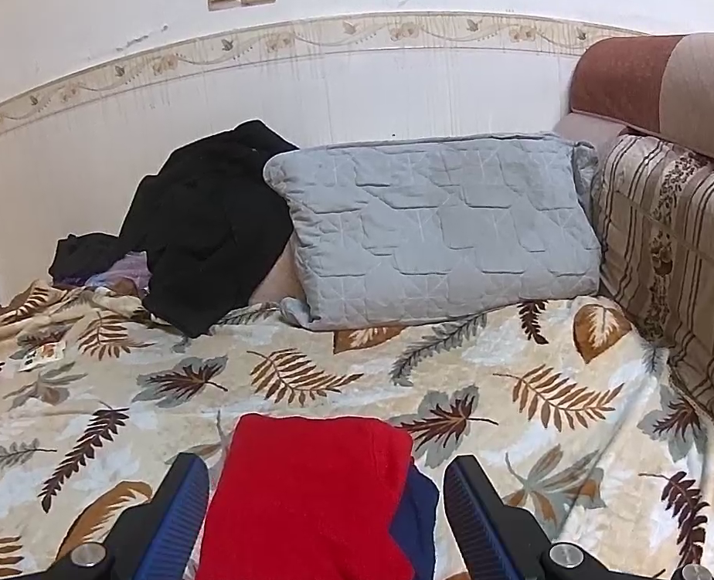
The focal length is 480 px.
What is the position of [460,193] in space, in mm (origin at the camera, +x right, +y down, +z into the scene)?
(187, -176, 833)

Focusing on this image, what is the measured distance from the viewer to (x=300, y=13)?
100.5cm

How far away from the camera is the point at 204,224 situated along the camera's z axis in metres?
0.91

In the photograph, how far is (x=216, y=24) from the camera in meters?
1.01

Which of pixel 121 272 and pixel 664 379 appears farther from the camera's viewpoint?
pixel 121 272

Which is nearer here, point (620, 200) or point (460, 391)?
point (460, 391)

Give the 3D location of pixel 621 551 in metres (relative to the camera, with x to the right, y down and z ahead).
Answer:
(0.262, 0.242, 0.354)

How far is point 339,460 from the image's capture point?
1.488 ft

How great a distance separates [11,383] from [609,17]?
1.61 metres

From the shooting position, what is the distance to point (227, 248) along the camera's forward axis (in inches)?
34.54

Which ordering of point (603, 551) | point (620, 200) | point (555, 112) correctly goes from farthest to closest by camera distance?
point (555, 112), point (620, 200), point (603, 551)

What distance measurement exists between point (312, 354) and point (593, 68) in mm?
919

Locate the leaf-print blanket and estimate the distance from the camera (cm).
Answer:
(328, 376), 69.3 cm

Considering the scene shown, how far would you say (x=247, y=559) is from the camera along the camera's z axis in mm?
340

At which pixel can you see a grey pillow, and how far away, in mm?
[436, 231], 810 mm

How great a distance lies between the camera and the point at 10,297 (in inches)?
50.84

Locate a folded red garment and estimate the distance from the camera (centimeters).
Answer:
[314, 520], 37.7 centimeters

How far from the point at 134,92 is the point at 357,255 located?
0.79 meters

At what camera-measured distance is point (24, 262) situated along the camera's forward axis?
1244 mm

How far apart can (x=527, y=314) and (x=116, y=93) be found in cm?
111.4
